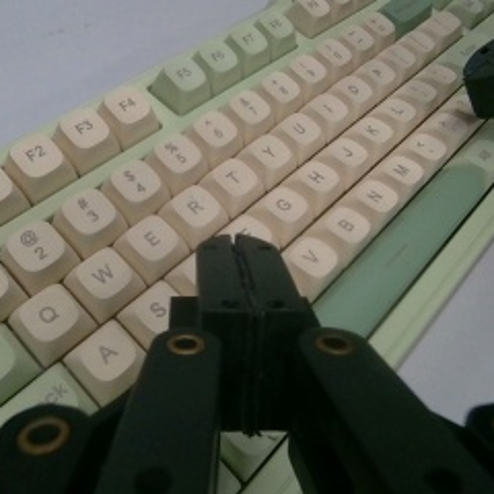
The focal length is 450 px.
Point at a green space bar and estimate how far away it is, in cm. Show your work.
Position in the image: (353, 305)
Edge pixels: (384, 231), (423, 268)
Span in pixels = sqrt((423 - 384)^2 + (268 - 231)^2) = 54 px
Physical span: about 1.7 cm
Distance from the camera = focal length * physical span / span in pixels = 450 * 1.7 / 54 = 14.2 cm
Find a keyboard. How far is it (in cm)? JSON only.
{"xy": [299, 138], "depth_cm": 16.7}
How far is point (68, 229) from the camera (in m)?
0.14
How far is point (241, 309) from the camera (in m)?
0.08
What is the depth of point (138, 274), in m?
0.13
